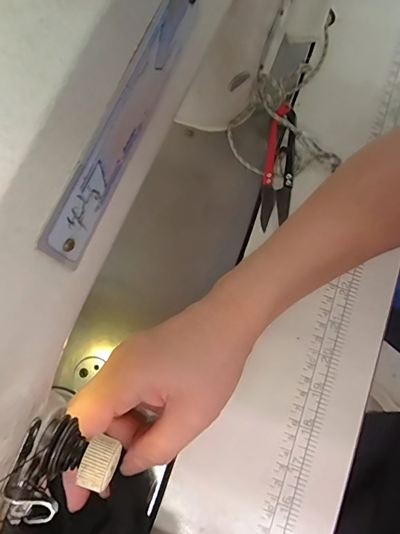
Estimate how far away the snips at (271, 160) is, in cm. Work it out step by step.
Edge pixels: (284, 102), (265, 231)
Actual size ≈ 10.3 cm
Size in the image = sqrt((284 - 265)^2 + (231 - 102)^2) = 130 px
Focal length ≈ 410 px
Distance from the camera = focal length * actual size / size in the image = 410 * 10.3 / 130 = 32.5 cm
